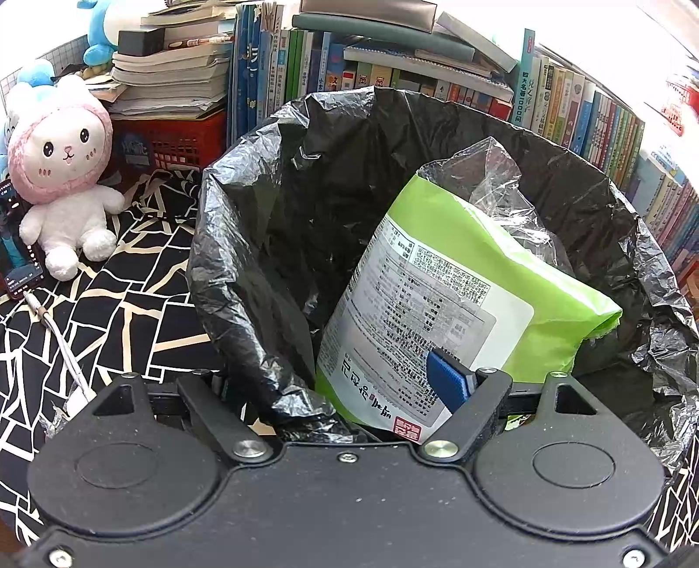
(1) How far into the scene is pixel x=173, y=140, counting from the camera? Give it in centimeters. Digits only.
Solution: 40.1
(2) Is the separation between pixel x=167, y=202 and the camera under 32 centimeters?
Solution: No.
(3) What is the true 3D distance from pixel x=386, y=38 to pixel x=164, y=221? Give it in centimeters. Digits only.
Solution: 38.2
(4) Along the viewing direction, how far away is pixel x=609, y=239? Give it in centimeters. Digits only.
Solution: 18.5
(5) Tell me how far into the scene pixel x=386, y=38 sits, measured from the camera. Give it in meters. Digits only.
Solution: 0.293
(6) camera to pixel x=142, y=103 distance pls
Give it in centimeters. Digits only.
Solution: 34.7
